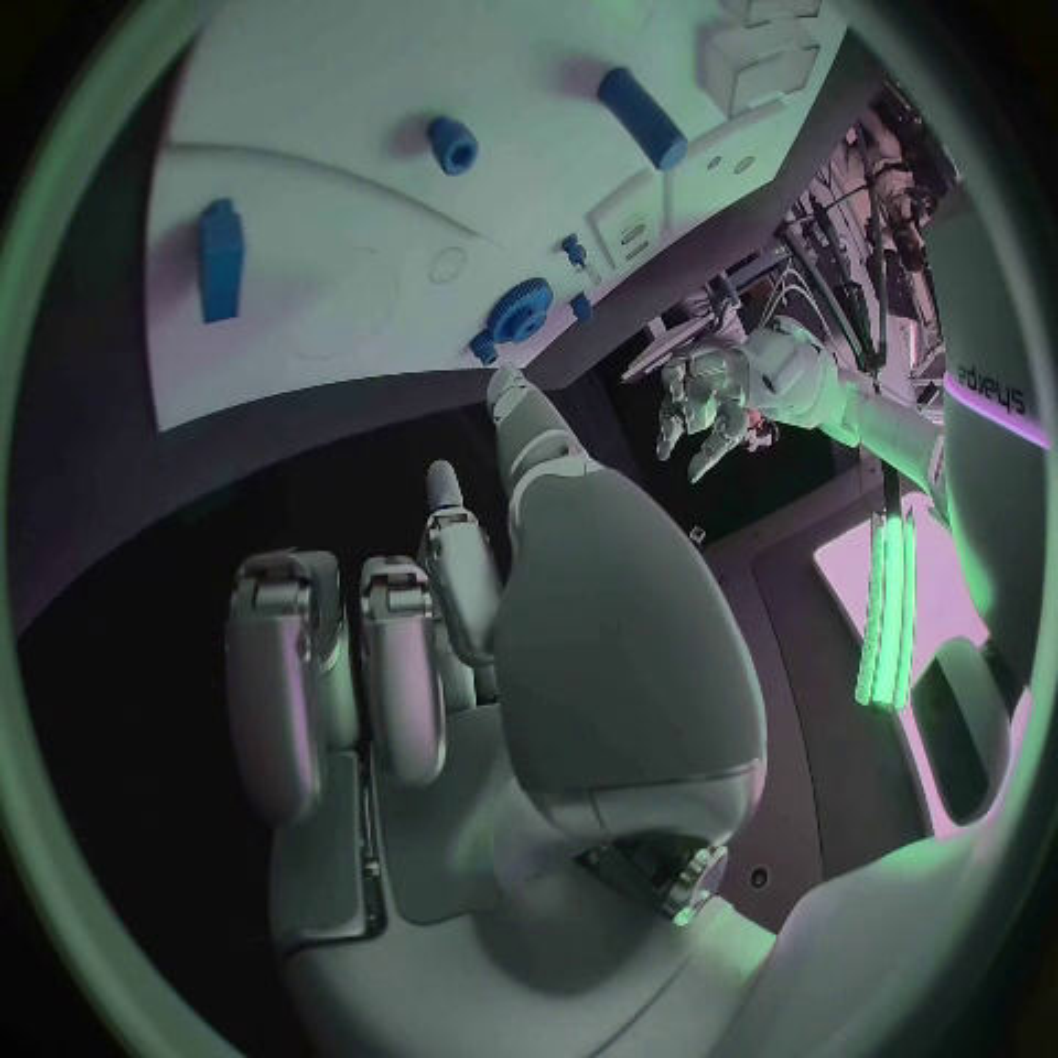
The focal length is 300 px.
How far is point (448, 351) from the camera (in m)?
0.231
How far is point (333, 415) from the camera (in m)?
0.202
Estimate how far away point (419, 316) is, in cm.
16.7
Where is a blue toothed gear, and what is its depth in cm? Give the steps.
Position in the image: (519, 314)
Edges: (494, 339), (548, 285)
Size in pixels = sqrt((548 - 494)^2 + (339 - 285)^2) = 76 px
Actual size ≈ 5.8 cm
Depth = focal length * actual size / size in pixels = 300 * 5.8 / 76 = 22.9 cm
